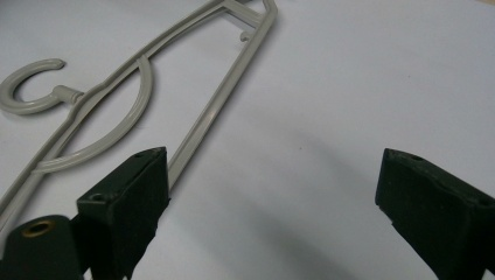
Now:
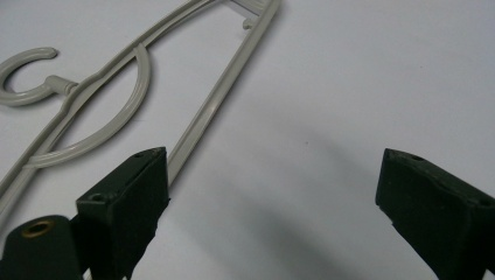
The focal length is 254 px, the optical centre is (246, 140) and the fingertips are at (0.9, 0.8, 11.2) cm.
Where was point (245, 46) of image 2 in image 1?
[242, 56]
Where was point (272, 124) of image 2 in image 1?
[270, 129]
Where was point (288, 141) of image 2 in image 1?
[286, 146]
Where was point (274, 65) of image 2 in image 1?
[271, 74]
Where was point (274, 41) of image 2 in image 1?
[271, 51]
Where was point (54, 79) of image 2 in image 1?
[61, 89]
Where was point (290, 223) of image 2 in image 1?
[288, 224]
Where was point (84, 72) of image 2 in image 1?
[90, 82]
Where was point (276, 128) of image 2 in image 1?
[273, 134]
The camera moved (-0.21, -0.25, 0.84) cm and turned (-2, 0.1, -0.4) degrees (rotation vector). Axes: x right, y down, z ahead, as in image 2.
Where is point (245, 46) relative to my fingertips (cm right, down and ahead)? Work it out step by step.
In image 1: (242, 56)
Lens distortion: small
Without the rotation = (242, 56) rotated by (2, -0.1, 0.4) degrees = (242, 46)
Shift in x = 242 − 245 = -3 px, too small to triangulate
Estimated depth ≈ 20.1 cm
Right of the camera = (x − centre x) × depth ÷ focal length = (245 − 246) × 20.1 ÷ 254 = -0.1 cm
Down from the camera = (y − centre y) × depth ÷ focal length = (46 − 140) × 20.1 ÷ 254 = -7.4 cm
From the fingertips = (right, down, depth) − fingertips = (-0.1, -7.4, 20.1) − (0.9, 0.8, 11.2) = (-1.0, -8.2, 8.9) cm
Is that point where the fingertips would close? no
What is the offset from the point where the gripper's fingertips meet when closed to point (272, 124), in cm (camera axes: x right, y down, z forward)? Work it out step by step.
In image 1: (270, 129)
Lens distortion: small
Without the rotation = (270, 129) rotated by (2, -0.1, 0.4) degrees = (270, 120)
Shift in y = 120 − 124 = -4 px, too small to triangulate
Estimated depth ≈ 17.8 cm
Right of the camera = (x − centre x) × depth ÷ focal length = (272 − 246) × 17.8 ÷ 254 = 1.8 cm
Down from the camera = (y − centre y) × depth ÷ focal length = (124 − 140) × 17.8 ÷ 254 = -1.1 cm
From the fingertips = (right, down, depth) − fingertips = (1.8, -1.1, 17.8) − (0.9, 0.8, 11.2) = (0.9, -1.9, 6.6) cm
Is that point where the fingertips would close? no
